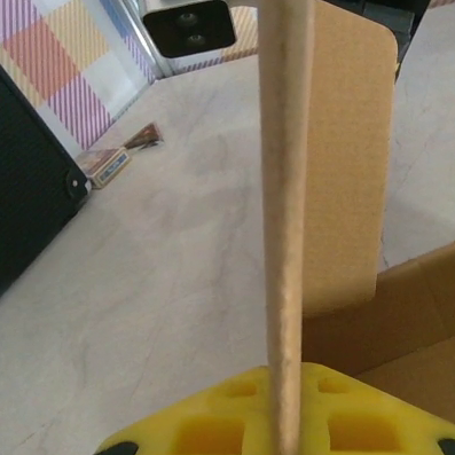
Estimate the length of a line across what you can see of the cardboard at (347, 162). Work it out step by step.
Physical span ≈ 11.4 cm
Endpoints: (340, 305), (356, 15)
Span in pixels = √((356 − 340)² + (305 − 15)²) = 290 px
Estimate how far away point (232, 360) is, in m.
0.273
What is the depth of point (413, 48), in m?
0.510
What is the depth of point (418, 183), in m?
0.332
